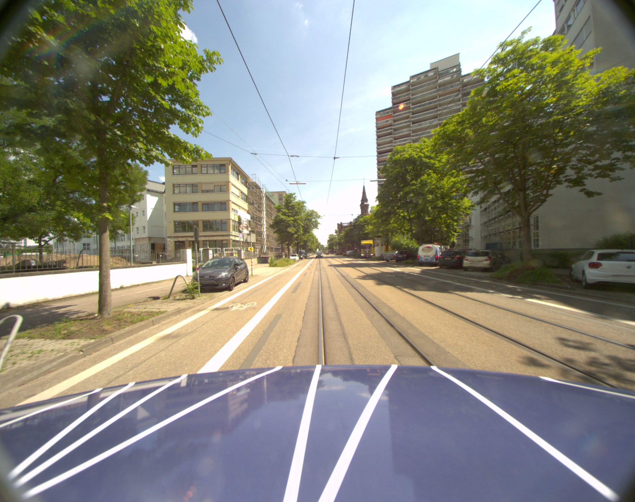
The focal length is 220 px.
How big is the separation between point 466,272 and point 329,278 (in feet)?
31.2

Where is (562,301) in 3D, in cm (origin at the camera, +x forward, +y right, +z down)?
(694, 767, 158)

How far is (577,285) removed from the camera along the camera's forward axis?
382 inches

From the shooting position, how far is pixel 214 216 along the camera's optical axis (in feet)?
150

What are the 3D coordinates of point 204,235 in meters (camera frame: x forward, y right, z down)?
(45.90, -23.10, -3.16)

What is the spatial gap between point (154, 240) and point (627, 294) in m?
68.6

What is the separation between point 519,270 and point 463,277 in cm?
276

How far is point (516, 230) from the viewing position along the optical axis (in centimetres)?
2273

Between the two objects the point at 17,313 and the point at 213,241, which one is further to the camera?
the point at 213,241

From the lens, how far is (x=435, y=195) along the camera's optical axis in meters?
26.0

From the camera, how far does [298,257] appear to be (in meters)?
44.2

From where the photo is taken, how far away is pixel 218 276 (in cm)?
939

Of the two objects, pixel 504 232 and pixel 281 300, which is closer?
pixel 281 300

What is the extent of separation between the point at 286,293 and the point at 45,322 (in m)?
6.66

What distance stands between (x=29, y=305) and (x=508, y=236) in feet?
121

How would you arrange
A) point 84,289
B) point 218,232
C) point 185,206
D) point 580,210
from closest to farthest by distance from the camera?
point 84,289
point 580,210
point 218,232
point 185,206

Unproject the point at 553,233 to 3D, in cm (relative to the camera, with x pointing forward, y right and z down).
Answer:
(1779, 1888, -140)

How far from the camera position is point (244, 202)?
5420 cm

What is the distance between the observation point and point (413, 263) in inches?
899

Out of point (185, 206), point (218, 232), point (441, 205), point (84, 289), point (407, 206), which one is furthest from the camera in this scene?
point (185, 206)

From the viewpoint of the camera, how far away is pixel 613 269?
7.27m

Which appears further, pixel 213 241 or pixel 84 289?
pixel 213 241

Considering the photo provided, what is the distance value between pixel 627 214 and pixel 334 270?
21.6m
